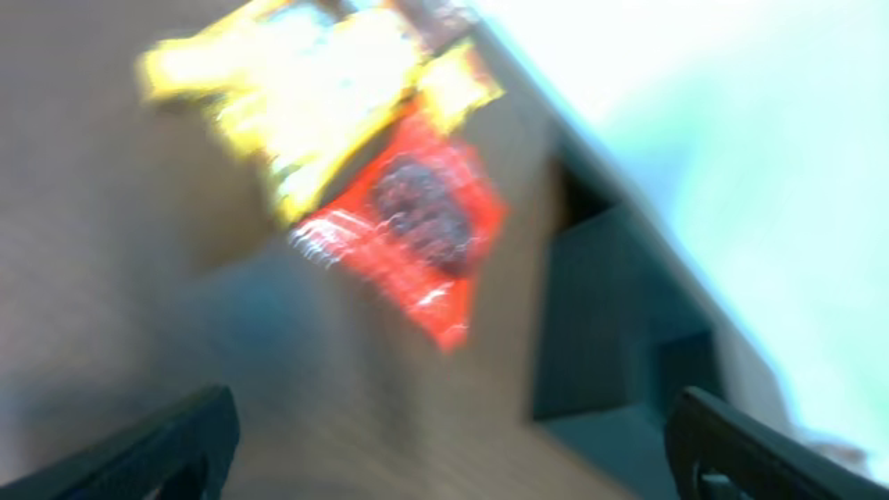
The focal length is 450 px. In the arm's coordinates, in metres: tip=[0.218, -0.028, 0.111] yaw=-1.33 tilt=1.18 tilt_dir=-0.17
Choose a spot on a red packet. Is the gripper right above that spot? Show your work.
Red packet: at (409, 227)
Spot straight below the gripper: (217, 459)
Offset right in the picture ≈ 0.064 m
Offset up in the picture ≈ 0.125 m
Picture right, in the arm's axes = (cos(yaw), sin(yaw)) = (cos(-1.33), sin(-1.33)) = (0.238, -0.971)
Picture up, in the arm's axes = (-sin(yaw), cos(yaw)) = (0.971, 0.238)
Move = offset right × picture right + offset up × picture up = 0.064 × (0.238, -0.971) + 0.125 × (0.971, 0.238) = (0.137, -0.032) m
Target = tip + move = (0.218, -0.028) + (0.137, -0.032) = (0.355, -0.060) m
Length of the move = √(0.137² + (-0.032)²) = 0.141 m
Lined up (within 0.02 m)? 0.141 ≥ 0.02, so no
